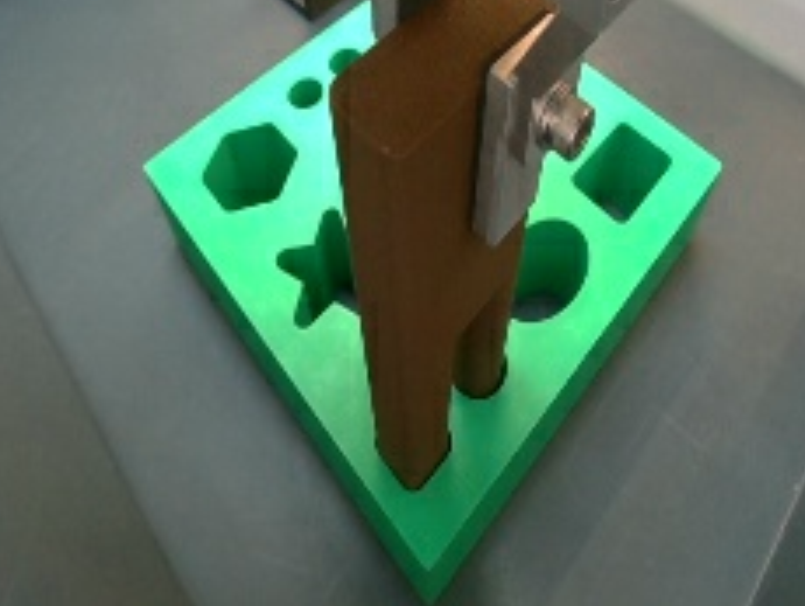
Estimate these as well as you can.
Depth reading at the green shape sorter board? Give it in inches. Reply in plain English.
13.6 inches from the camera.
